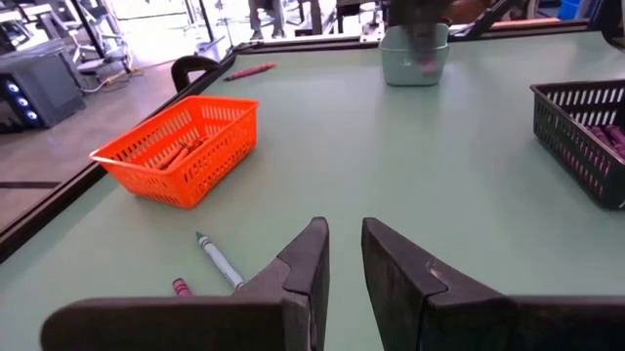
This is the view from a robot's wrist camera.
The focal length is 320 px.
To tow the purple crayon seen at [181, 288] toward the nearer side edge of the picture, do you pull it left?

Yes.

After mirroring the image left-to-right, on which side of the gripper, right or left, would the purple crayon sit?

Right.

